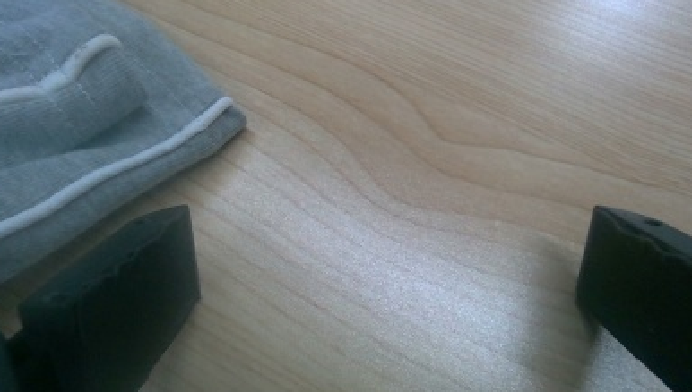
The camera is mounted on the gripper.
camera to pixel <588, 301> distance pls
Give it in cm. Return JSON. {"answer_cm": 9.0}
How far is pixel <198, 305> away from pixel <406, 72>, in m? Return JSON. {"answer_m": 0.093}
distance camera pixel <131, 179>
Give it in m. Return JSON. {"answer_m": 0.096}
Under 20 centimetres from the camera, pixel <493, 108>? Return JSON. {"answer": true}
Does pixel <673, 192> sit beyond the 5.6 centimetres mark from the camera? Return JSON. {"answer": true}
